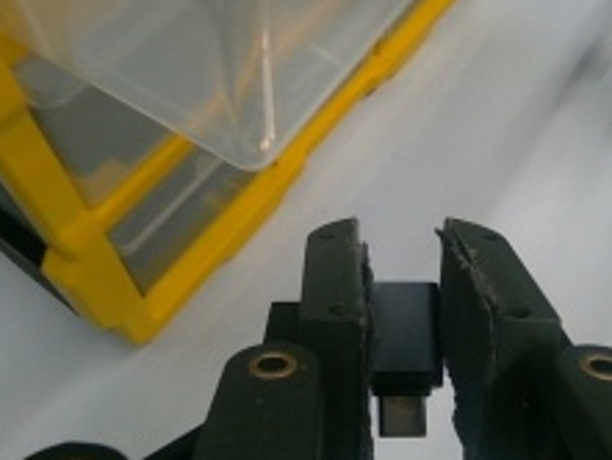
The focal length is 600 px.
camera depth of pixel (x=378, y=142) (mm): 428
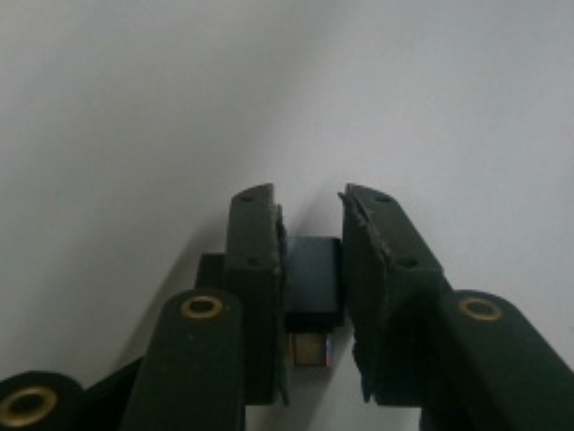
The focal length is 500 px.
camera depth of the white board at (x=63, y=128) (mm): 124
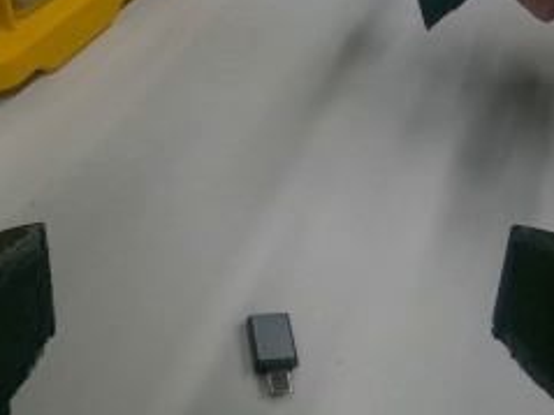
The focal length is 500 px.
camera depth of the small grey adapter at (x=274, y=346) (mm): 167
